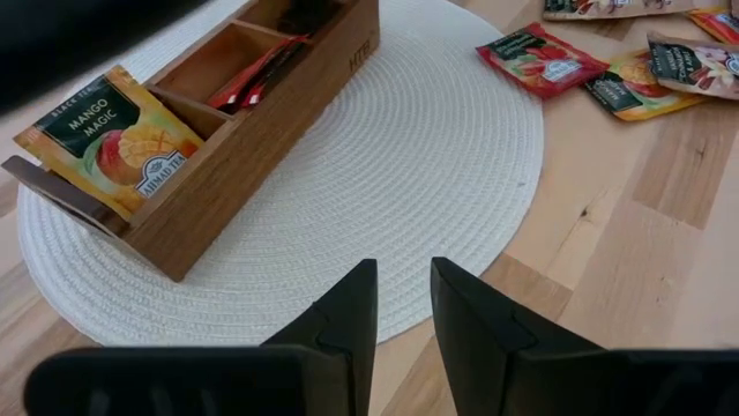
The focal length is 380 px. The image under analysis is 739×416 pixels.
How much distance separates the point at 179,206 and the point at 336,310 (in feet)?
0.481

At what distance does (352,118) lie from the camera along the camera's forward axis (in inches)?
10.78

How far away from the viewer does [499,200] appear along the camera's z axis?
0.750ft

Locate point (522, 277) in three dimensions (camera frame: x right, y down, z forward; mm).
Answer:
(82, 36, 204)

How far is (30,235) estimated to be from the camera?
23.7 centimetres

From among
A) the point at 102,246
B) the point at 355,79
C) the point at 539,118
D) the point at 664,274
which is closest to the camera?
the point at 664,274

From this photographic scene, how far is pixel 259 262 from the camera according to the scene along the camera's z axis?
0.219 m

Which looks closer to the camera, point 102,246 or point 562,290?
point 562,290

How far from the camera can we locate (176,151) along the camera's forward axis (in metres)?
0.222

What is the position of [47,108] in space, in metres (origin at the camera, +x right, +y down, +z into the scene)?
(-0.271, -0.087, 0.309)

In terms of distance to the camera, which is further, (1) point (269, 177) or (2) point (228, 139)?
(1) point (269, 177)

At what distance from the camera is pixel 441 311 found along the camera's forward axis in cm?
9.1

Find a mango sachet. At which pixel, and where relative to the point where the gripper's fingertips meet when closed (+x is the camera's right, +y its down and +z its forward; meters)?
[113,131], offset (-0.154, -0.064, 0.096)

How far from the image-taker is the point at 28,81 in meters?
0.328

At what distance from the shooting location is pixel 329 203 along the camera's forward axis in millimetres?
238

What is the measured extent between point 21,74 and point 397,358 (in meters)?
0.408

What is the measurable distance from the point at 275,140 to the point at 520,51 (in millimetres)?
202

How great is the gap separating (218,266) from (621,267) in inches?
8.88
